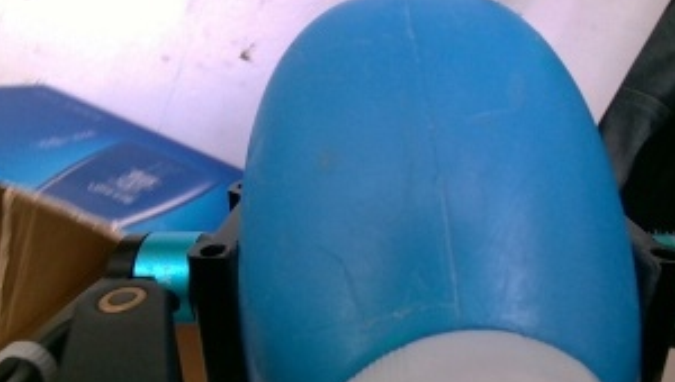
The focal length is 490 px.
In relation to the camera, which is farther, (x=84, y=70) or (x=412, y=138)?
(x=84, y=70)

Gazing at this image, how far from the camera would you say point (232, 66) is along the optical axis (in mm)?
362

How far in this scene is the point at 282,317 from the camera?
7.0 centimetres

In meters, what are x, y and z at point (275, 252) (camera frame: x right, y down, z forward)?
(-0.009, 0.009, 0.074)

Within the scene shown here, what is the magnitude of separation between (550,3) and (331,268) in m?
0.337

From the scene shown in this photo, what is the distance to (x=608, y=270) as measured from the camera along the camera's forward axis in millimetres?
69

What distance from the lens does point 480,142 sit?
2.85 inches

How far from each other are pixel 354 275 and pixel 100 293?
0.128ft

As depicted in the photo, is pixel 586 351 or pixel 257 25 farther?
pixel 257 25

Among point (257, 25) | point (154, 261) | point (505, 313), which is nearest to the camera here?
point (505, 313)

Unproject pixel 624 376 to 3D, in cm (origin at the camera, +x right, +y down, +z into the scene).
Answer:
(4.1, 2.7, 6.6)

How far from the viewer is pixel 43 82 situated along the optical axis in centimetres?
37.6

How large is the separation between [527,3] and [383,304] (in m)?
0.333

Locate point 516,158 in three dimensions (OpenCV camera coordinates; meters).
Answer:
(0.027, -0.005, 0.071)

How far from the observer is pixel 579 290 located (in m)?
0.065

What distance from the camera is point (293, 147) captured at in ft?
0.262

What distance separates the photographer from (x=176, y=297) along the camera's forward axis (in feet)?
0.282

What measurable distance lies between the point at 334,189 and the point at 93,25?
35.6 cm

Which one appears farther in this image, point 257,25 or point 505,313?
point 257,25

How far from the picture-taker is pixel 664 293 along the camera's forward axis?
7.8 centimetres

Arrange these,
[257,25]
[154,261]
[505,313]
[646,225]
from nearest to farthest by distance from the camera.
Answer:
[505,313] < [154,261] < [257,25] < [646,225]

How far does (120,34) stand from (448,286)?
365 millimetres

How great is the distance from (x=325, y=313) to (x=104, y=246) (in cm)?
31.5
